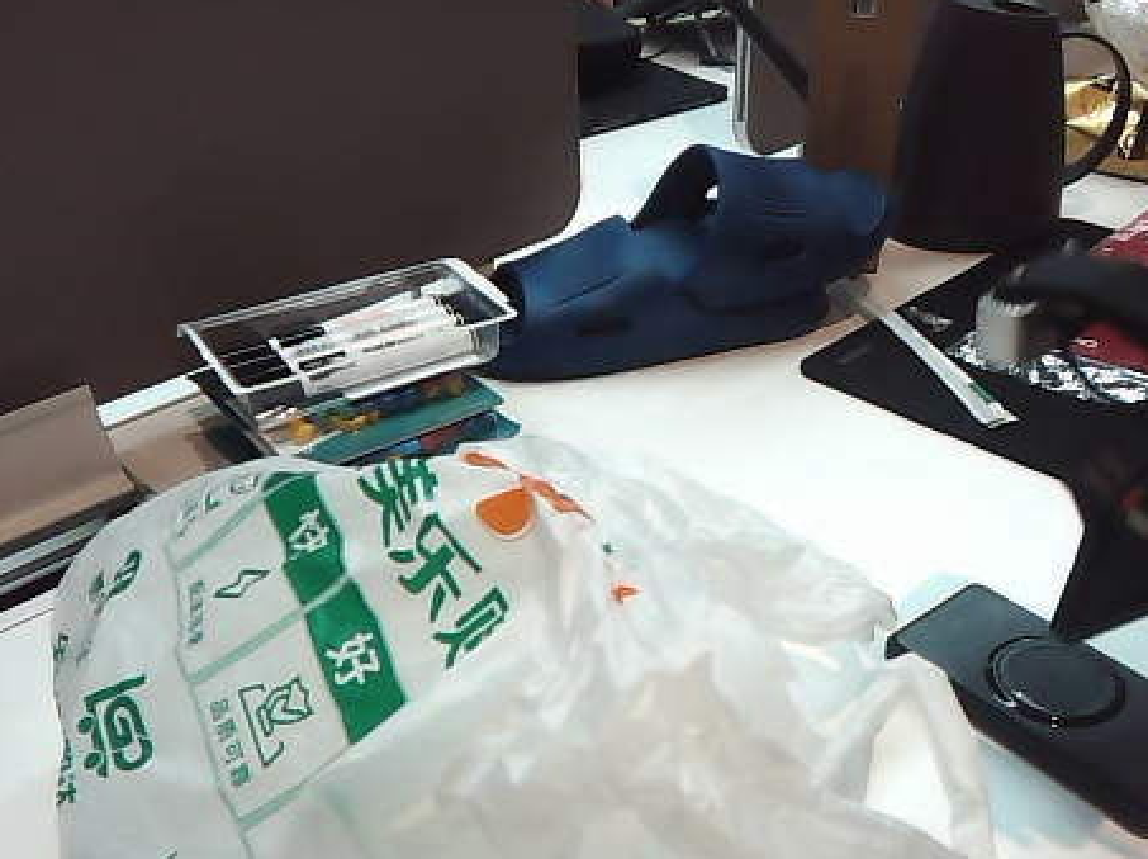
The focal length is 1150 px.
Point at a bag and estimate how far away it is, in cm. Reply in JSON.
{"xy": [510, 720], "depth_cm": 26.9}
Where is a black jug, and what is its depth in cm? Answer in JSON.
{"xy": [984, 173], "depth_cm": 89.6}
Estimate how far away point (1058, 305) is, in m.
0.421
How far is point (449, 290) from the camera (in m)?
0.710
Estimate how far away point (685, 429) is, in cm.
72.6
